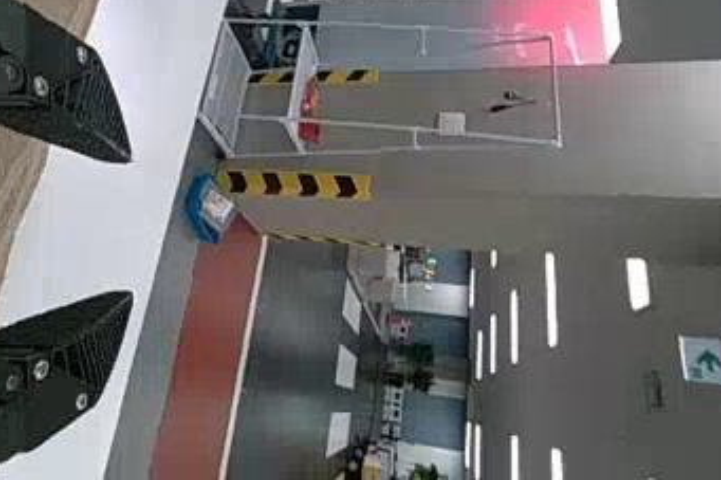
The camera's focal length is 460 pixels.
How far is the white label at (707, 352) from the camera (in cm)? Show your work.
True size ≈ 22.6 cm
Endpoints: (707, 337), (707, 381)
Apparent size = 381 - 337 = 44 px
Distance from the camera = focal length * true size / apparent size = 460 * 22.6 / 44 = 236.3 cm
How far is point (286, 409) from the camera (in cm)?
411.0
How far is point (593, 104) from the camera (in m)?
2.034
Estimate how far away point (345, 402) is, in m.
7.478
